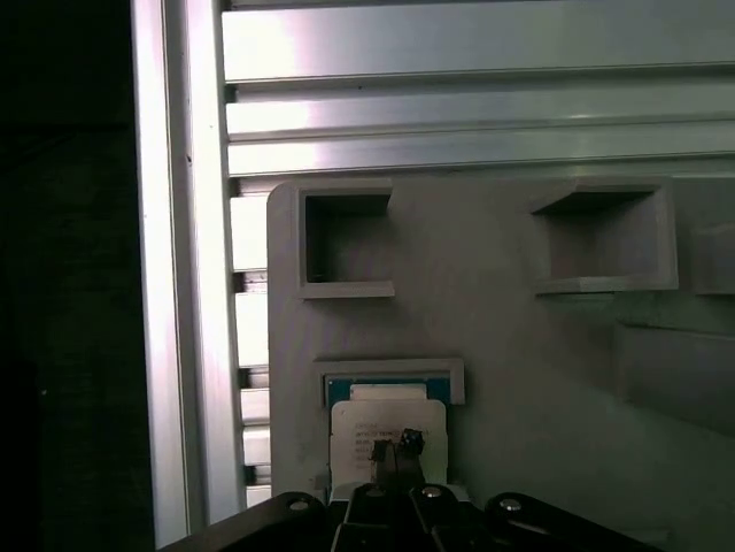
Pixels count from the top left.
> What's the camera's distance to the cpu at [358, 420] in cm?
16.7
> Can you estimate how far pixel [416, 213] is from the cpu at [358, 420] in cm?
8.5
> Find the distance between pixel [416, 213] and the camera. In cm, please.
18.7
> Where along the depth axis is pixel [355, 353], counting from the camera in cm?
18.4
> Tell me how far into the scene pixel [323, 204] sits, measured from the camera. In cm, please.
15.9
